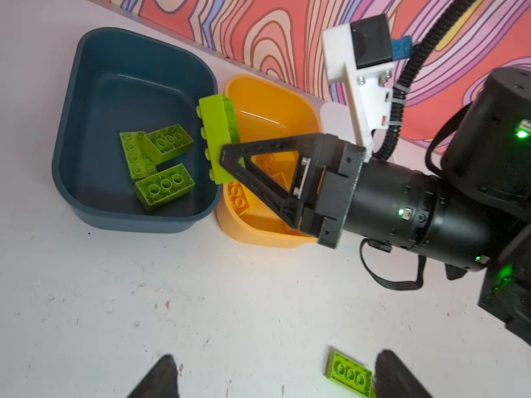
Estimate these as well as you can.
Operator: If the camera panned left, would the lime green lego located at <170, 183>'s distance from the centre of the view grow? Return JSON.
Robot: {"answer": "no"}
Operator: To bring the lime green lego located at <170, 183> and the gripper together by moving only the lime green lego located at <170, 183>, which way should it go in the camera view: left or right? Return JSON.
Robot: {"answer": "right"}
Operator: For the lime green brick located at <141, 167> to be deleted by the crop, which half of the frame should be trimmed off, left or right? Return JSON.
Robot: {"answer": "left"}
